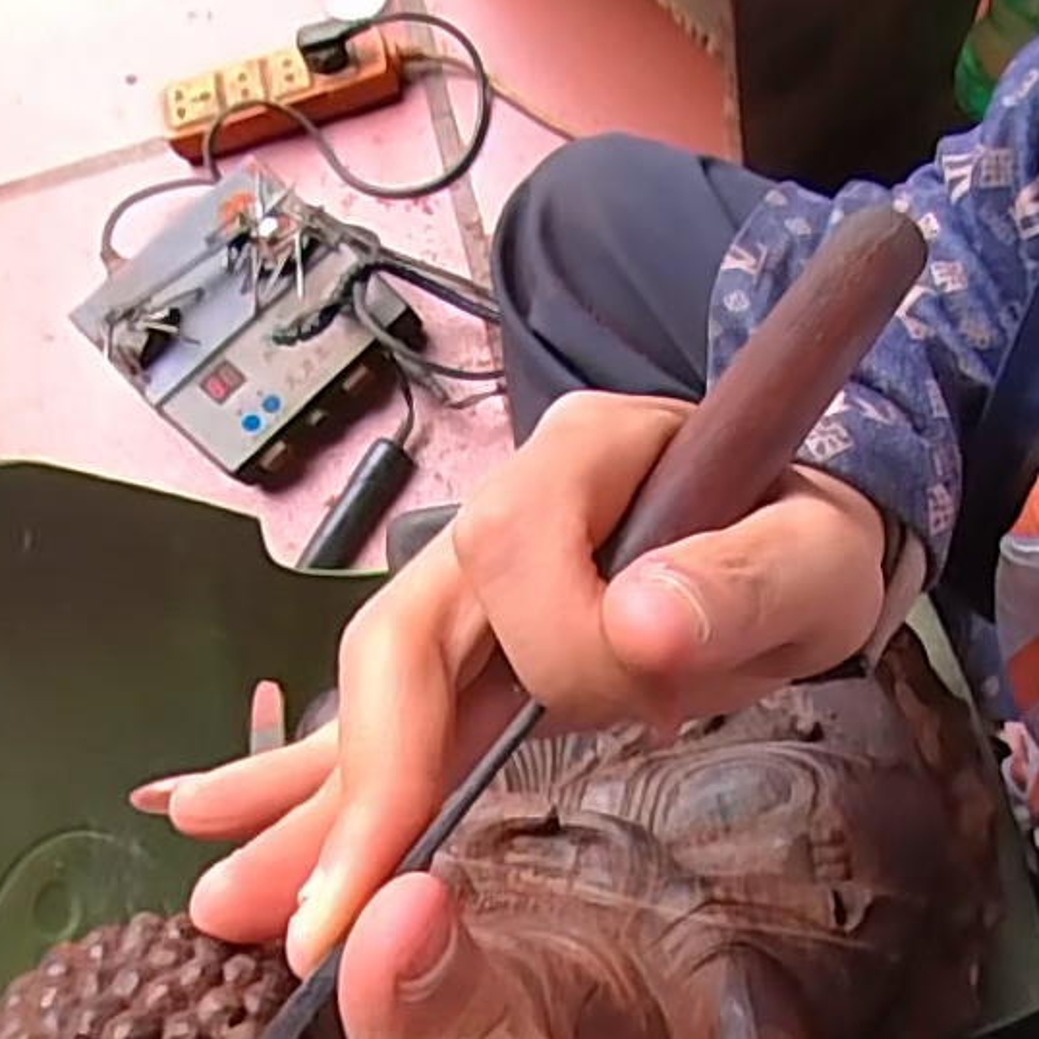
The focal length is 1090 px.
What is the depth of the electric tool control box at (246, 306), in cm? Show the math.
Edge pixels: (160, 419), (364, 246)
Physical size ≈ 19.5 cm
Size in pixels = sqrt((364 - 160)^2 + (419 - 246)^2) = 267 px
Distance = focal length * physical size / size in pixels = 1090 * 19.5 / 267 = 79.6 cm
